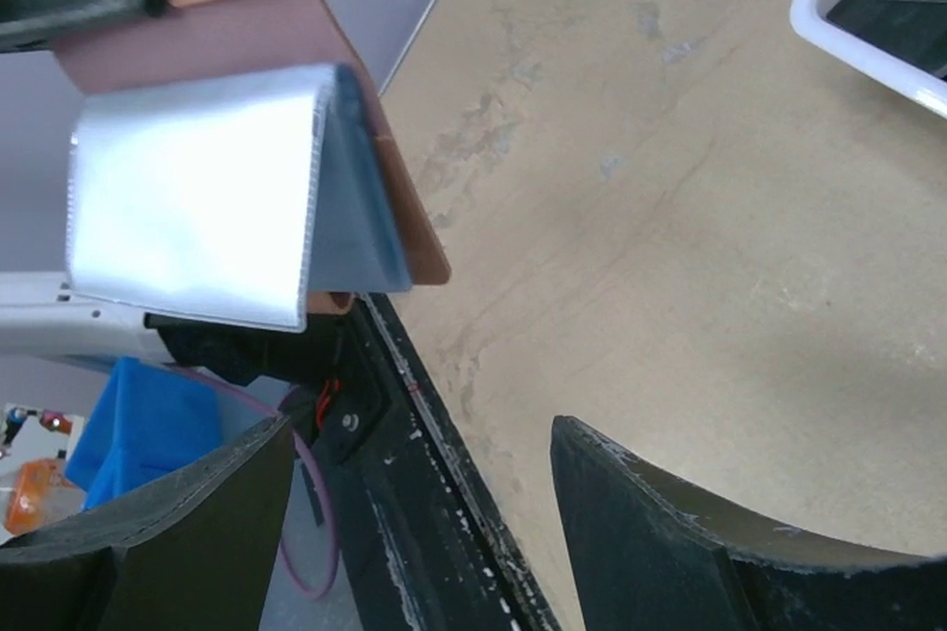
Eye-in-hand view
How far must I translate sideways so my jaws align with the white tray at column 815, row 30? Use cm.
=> 14.9 cm right
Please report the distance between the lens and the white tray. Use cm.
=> 22.8 cm
